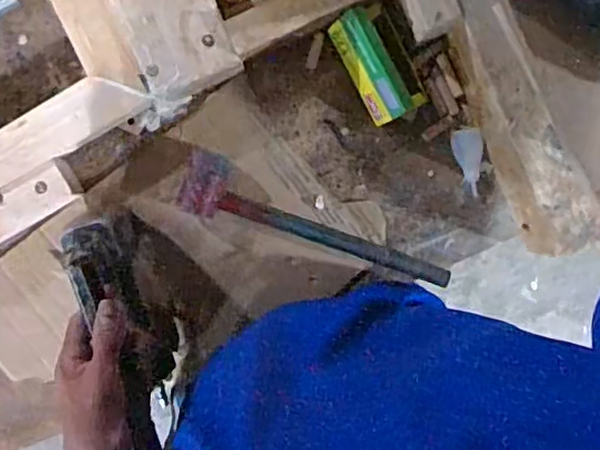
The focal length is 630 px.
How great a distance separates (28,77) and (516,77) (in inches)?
20.64

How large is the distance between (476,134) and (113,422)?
481mm

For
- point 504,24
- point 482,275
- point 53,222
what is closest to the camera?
point 504,24

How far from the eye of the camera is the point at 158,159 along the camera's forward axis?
72.6cm

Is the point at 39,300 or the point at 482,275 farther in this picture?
the point at 482,275

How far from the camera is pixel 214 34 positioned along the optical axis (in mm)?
652

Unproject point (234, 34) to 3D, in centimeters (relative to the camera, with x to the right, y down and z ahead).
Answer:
(-6.7, -19.5, 64.9)

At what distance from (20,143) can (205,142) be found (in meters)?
0.196

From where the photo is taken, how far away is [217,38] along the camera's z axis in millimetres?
652

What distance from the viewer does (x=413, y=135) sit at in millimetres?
723

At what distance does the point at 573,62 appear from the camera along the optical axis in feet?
1.759

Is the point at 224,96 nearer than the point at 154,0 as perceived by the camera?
No

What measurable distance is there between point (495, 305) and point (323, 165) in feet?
3.007

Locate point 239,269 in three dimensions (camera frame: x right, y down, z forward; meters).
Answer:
(-0.070, 0.052, 0.731)

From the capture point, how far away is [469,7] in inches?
24.06

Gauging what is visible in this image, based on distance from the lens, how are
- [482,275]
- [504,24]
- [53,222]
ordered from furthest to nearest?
[482,275], [53,222], [504,24]

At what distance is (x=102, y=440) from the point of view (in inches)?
21.32

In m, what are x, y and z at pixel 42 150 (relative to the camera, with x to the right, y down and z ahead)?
(-0.273, -0.079, 0.672)

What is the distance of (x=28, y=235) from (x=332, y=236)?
34.4 centimetres

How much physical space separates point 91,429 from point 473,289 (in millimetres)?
1150

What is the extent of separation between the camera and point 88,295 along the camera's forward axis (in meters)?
0.565

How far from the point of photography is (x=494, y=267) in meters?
1.491

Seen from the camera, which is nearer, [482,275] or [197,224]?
[197,224]
